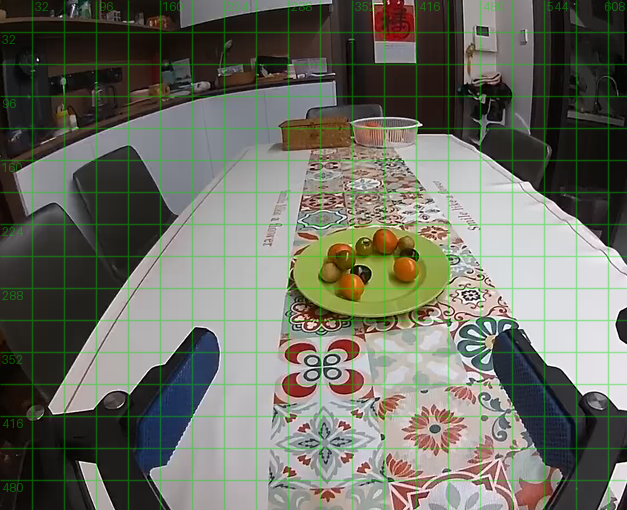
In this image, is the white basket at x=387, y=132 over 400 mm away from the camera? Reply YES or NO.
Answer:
YES.
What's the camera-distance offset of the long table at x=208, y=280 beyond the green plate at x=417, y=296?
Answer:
~111 mm.
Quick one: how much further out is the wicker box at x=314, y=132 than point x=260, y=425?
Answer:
~864 mm.
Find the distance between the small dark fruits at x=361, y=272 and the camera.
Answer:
~441 mm.
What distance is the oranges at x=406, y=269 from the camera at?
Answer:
~432 mm.
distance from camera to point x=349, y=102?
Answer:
~2373 mm.
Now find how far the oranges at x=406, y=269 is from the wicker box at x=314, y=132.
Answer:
~861 mm.
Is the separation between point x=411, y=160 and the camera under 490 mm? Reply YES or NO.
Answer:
NO.
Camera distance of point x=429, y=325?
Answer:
~371 mm.
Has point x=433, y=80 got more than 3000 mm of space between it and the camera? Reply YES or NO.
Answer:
NO.
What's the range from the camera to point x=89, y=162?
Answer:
~933 mm.
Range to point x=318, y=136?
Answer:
~1153 mm.
